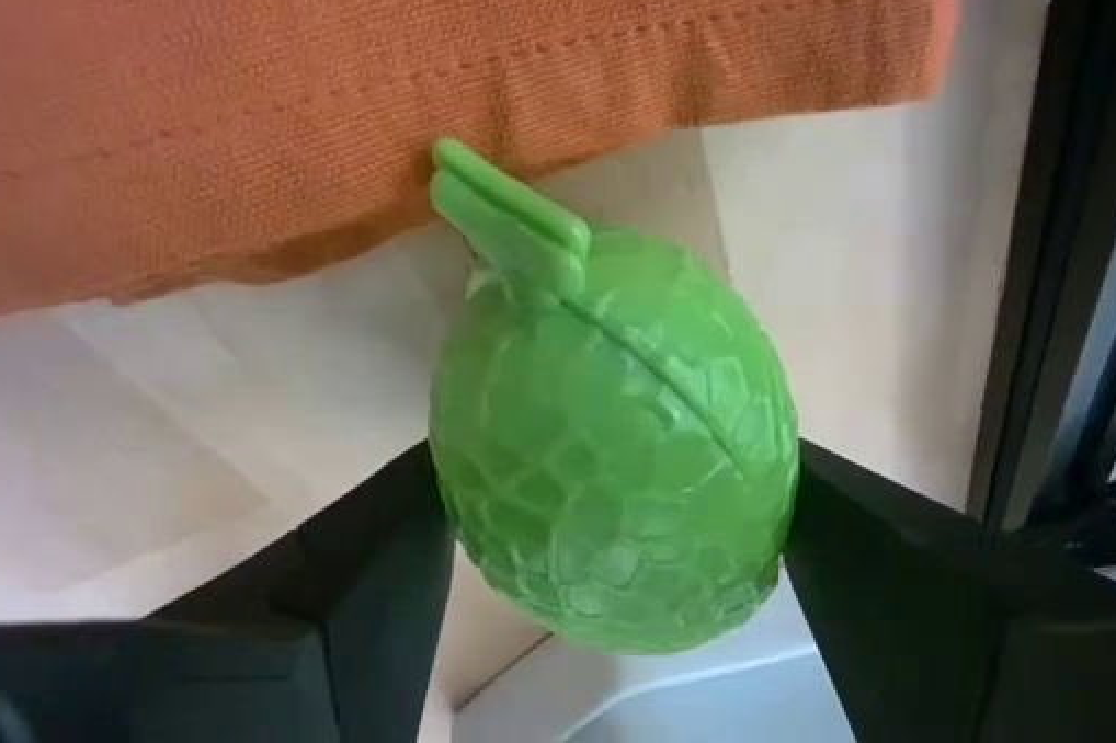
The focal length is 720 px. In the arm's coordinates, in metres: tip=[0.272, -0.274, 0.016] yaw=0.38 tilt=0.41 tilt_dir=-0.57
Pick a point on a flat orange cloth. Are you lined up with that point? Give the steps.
Flat orange cloth: pixel (305, 86)
Going straight down, the gripper lands at: (637, 470)
Offset right in the image ≈ -0.035 m
Offset up in the image ≈ 0.060 m
Image right, in the arm's axes = (cos(yaw), sin(yaw)) = (cos(0.38), sin(0.38)) = (0.929, 0.371)
Image up, in the arm's axes = (-sin(yaw), cos(yaw)) = (-0.371, 0.929)
Move = offset right · image right + offset up · image up = -0.035 · (0.929, 0.371) + 0.060 · (-0.371, 0.929) = (-0.055, 0.043) m
Goal = tip + move = (0.272, -0.274) + (-0.055, 0.043) = (0.217, -0.231) m
Length of the move = √((-0.055)² + 0.043²) = 0.070 m
Lined up (within 0.02 m)? 0.070 ≥ 0.02, so no
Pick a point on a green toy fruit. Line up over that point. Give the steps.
Green toy fruit: pixel (612, 459)
Going straight down, the gripper lands at: (637, 470)
Offset right in the image ≈ -0.011 m
Offset up in the image ≈ 0.027 m
Image right, in the arm's axes = (cos(yaw), sin(yaw)) = (cos(0.38), sin(0.38)) = (0.929, 0.371)
Image up, in the arm's axes = (-sin(yaw), cos(yaw)) = (-0.371, 0.929)
Move = offset right · image right + offset up · image up = -0.011 · (0.929, 0.371) + 0.027 · (-0.371, 0.929) = (-0.020, 0.021) m
Goal = tip + move = (0.272, -0.274) + (-0.020, 0.021) = (0.252, -0.253) m
Length of the move = √((-0.020)² + 0.021²) = 0.029 m
Lined up before moving (within 0.02 m)? 0.029 ≥ 0.02, so no
